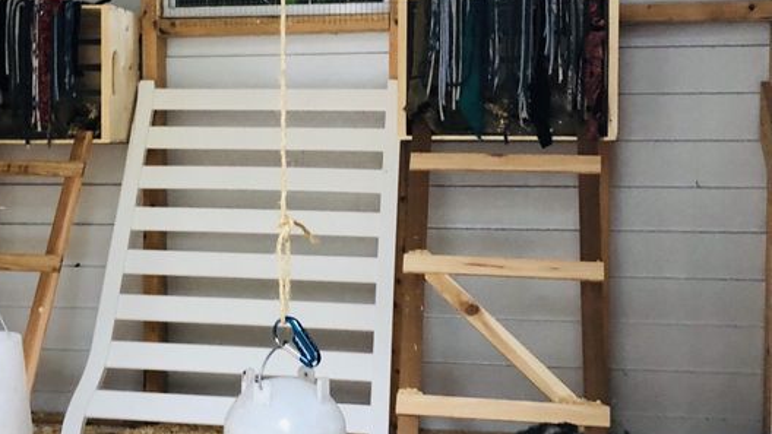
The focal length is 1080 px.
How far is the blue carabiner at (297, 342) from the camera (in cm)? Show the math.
Endpoints: (274, 325), (321, 360)
Actual span ≈ 12.5 cm
Span in the image = √((321 − 274)² + (360 − 325)²) = 59 px
Distance from the camera = focal length × actual span ÷ span in the image = 1080 × 12.5 ÷ 59 = 228.8 cm
